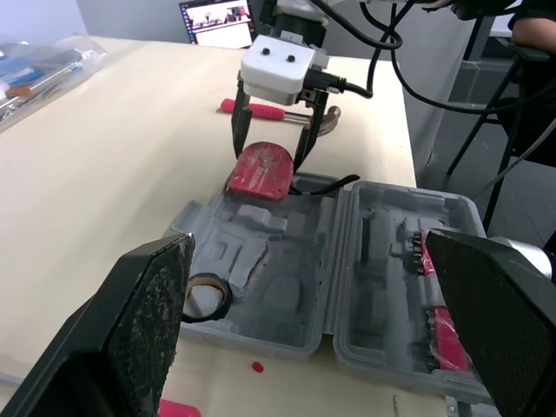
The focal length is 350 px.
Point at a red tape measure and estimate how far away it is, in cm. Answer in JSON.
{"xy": [261, 171], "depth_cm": 32.4}
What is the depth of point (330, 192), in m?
0.347
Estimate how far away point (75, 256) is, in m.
0.291
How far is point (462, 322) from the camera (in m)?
0.085
